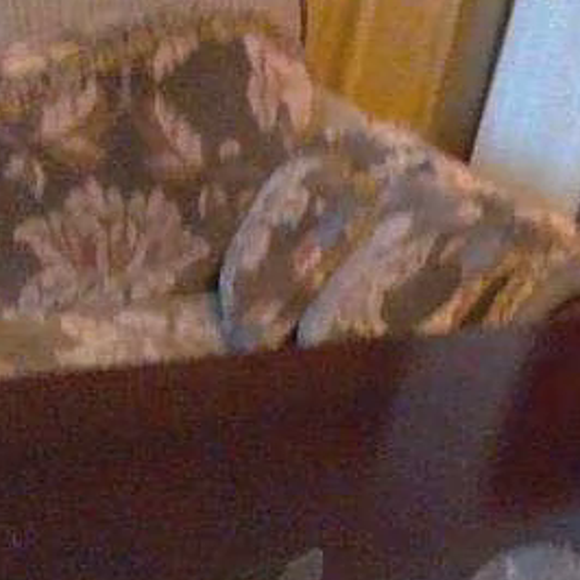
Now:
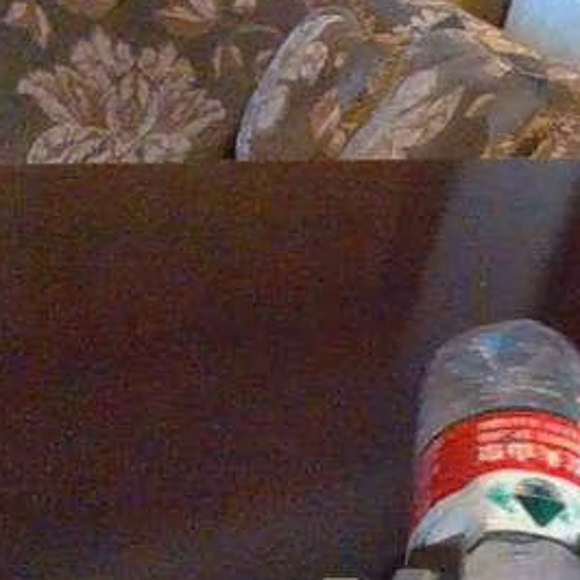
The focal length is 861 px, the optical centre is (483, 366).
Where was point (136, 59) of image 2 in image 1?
[126, 204]
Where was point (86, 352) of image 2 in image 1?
[117, 561]
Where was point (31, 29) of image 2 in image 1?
[28, 181]
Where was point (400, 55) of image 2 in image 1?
[376, 201]
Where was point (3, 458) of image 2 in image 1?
out of view
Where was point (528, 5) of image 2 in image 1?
[495, 133]
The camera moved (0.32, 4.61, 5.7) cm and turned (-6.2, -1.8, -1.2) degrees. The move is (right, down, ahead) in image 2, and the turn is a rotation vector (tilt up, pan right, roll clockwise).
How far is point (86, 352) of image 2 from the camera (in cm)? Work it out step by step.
Match in image 1: (117, 561)
Lens distortion: small
With the camera's turn undone = (117, 561) rotated by (6.2, 1.8, 1.2) degrees = (152, 456)
Disparity in y = 456 − 352 = 104 px
Pixels from centre = 456 − 366 = 90 px
Depth = (focal length × move down − pixels from centre × move ahead) ÷ disparity = (861 × 4.61 − 90 × 5.7) ÷ 104 = (3969.21 − 513) ÷ 104 = 3456.21 ÷ 104 = 33.2 cm
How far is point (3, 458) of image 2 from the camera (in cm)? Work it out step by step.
Match in image 1: out of view, so can't triangulate
Estimated depth ≈ 27.3 cm
